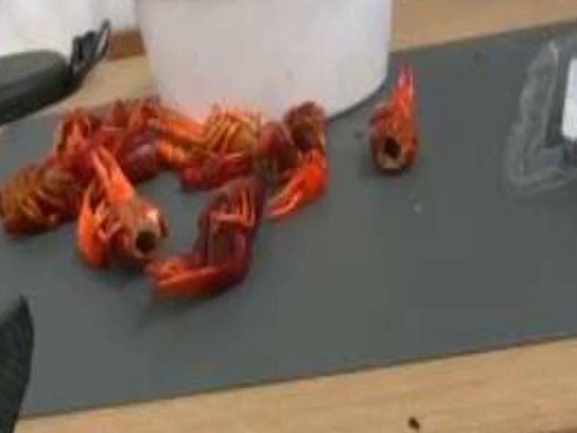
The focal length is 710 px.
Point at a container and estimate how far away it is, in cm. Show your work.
Location: (270, 20)
Opposite edges: (143, 40), (391, 10)
Apparent size = sqrt((391 - 143)^2 + (40 - 10)^2) = 250 px
True size ≈ 18.4 cm
Distance from the camera = focal length * true size / apparent size = 710 * 18.4 / 250 = 52.3 cm
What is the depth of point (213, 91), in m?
0.508
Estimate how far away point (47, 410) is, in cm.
30.2
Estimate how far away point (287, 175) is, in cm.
44.4
